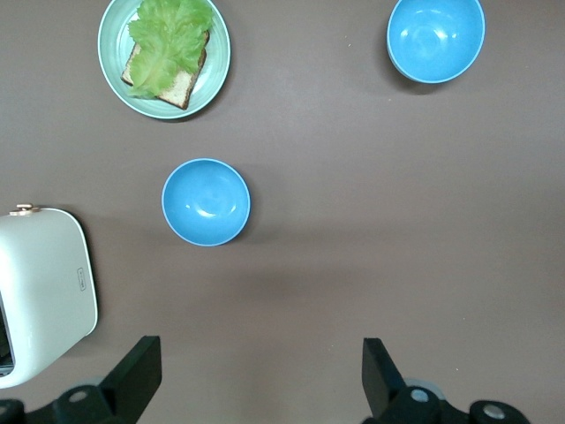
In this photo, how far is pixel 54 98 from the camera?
54.8 cm

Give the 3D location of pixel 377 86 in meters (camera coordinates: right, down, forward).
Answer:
(0.145, -0.204, 0.535)

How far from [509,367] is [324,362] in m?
0.33

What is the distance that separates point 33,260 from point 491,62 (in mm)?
729

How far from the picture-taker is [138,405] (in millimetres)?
127

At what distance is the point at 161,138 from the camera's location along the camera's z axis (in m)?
0.56

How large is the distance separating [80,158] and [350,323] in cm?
53.8

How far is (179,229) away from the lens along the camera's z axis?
1.766ft

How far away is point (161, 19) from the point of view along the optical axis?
1.647 ft

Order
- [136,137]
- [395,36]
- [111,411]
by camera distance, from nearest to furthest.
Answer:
1. [111,411]
2. [395,36]
3. [136,137]

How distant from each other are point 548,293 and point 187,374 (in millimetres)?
657

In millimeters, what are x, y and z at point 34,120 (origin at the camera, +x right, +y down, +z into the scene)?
(-410, -156, 554)

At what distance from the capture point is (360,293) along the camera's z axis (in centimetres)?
59.4

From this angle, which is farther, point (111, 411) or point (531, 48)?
point (531, 48)

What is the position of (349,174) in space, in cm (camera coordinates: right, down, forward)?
(10.4, -6.8, 56.0)

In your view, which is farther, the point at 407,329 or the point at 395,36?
the point at 407,329

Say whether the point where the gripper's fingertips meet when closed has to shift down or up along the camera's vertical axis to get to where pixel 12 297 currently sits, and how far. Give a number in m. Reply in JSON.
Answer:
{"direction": "down", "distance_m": 0.042}

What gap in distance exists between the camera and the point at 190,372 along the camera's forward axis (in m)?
0.63

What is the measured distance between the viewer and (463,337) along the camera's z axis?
0.60 m

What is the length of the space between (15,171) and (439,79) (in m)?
0.69

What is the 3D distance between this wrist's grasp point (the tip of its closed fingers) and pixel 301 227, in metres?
0.42

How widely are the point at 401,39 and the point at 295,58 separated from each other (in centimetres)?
16.1

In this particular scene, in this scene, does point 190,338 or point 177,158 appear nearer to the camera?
point 177,158

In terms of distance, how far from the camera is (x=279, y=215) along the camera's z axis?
0.57m

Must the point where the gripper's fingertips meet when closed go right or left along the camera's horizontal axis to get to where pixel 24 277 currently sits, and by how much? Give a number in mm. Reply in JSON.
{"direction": "left", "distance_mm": 330}

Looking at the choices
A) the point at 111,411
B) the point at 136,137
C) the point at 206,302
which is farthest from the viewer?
the point at 206,302

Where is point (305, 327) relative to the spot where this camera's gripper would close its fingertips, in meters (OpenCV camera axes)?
(0.045, 0.135, 0.442)
